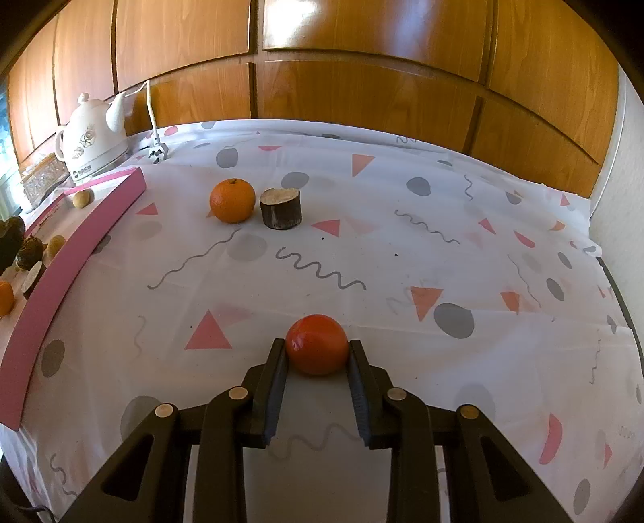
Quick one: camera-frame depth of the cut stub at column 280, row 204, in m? 0.181 m
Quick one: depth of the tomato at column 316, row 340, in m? 0.105 m
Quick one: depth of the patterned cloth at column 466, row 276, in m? 0.169 m
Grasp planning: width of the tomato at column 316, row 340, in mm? 28 mm
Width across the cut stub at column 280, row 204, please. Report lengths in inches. 1.2 in
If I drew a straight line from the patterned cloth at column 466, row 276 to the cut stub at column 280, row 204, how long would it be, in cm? 15.5 cm
